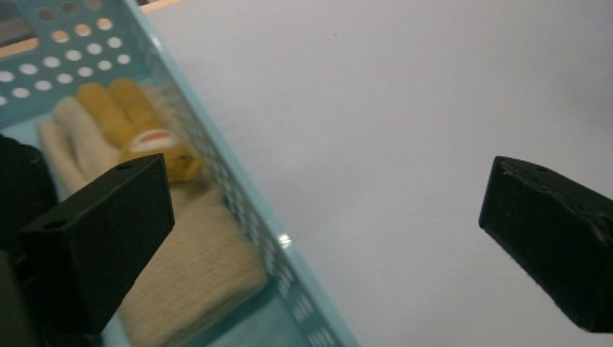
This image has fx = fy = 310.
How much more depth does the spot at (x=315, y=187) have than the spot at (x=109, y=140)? Compared with the spot at (x=109, y=140), the spot at (x=315, y=187) is farther from the lens by 43 mm.
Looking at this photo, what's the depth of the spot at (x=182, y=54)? Looking through the camera, the spot at (x=182, y=54) is about 292 mm away.
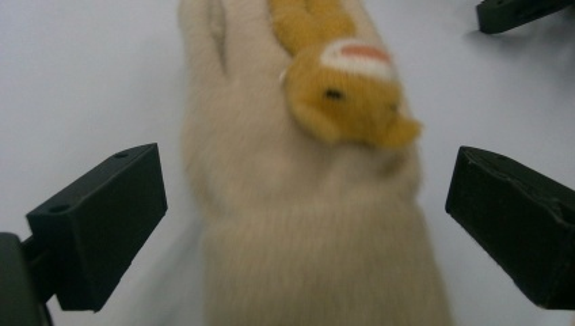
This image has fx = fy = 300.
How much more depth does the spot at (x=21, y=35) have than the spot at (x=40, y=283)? Compared with the spot at (x=40, y=283), the spot at (x=21, y=35) is farther from the lens by 102 mm.
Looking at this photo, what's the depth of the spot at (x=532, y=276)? Looking through the camera, the spot at (x=532, y=276) is about 61 mm away.
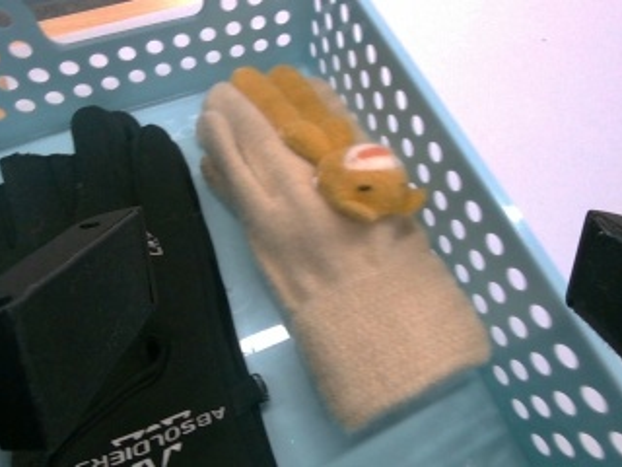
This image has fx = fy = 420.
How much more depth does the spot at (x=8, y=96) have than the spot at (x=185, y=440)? Compared with the spot at (x=185, y=440), the spot at (x=8, y=96) is farther from the lens by 67 mm.
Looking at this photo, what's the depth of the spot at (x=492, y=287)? Looking through the camera, the spot at (x=492, y=287) is about 165 mm away.
